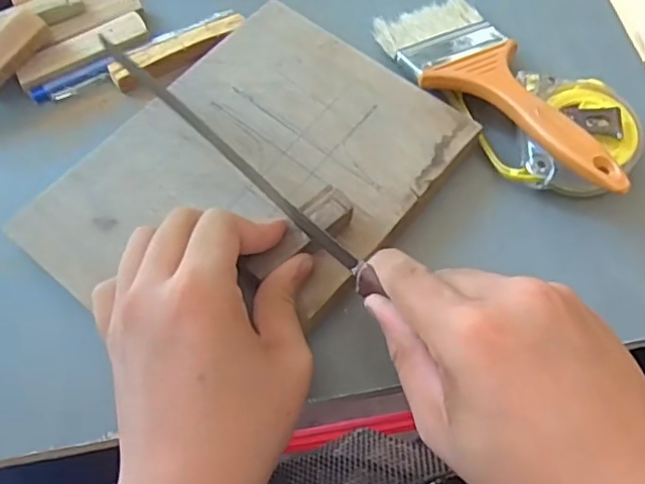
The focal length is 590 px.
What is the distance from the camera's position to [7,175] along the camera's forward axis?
0.372 meters

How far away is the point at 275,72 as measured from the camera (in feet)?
1.177

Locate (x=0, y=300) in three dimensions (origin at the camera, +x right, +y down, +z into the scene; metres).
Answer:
(-0.205, 0.038, 0.376)

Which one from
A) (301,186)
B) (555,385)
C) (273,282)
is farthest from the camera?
(301,186)

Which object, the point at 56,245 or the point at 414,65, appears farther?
the point at 414,65

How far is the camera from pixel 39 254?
30.2 centimetres

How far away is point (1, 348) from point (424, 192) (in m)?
0.278

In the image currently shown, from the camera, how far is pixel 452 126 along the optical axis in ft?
1.112

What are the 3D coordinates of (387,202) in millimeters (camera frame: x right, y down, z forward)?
(35, -21, 320)

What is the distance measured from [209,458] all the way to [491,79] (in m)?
0.254

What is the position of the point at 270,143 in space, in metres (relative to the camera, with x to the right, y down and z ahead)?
(-0.029, -0.056, 0.335)

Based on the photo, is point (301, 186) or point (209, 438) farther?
point (301, 186)

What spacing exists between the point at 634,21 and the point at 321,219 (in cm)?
58.8

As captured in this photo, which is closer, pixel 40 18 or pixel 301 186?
pixel 301 186

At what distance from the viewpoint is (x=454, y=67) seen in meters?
0.347

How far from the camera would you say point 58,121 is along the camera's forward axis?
0.376 metres

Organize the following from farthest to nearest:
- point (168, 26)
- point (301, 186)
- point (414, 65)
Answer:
point (168, 26), point (414, 65), point (301, 186)

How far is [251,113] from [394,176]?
0.092m

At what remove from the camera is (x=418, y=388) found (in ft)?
0.777

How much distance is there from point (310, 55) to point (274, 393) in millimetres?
215

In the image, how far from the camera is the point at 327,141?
33.8cm

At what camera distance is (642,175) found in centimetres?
33.5

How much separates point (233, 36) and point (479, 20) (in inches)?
6.19
